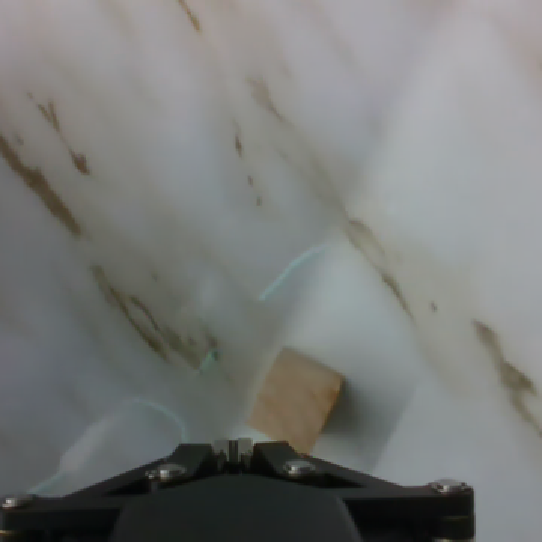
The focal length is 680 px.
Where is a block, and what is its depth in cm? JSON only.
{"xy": [295, 401], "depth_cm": 28.3}
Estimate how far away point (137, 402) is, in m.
0.327
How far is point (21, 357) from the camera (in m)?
0.336
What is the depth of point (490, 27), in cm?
28.1
